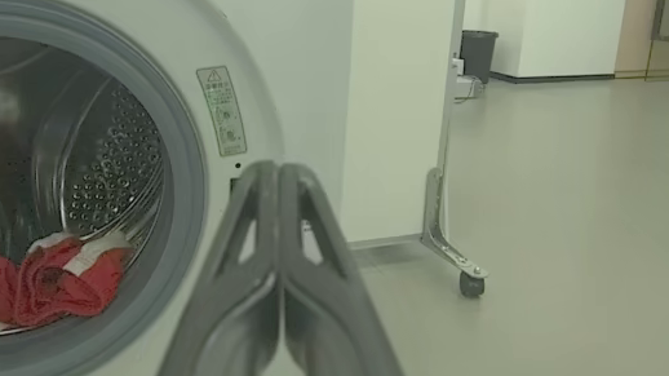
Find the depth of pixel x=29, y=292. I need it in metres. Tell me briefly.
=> Estimated at 0.525 meters.
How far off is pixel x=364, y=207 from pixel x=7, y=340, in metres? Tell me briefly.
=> Approximately 0.905 meters.
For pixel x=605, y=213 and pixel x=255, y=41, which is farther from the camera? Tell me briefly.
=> pixel x=605, y=213
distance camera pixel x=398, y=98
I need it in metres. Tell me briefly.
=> Its depth is about 1.289 meters.
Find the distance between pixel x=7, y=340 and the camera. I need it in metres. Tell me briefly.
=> I'd say 0.516 meters.
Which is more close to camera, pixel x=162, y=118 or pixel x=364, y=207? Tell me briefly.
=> That would be pixel x=162, y=118.
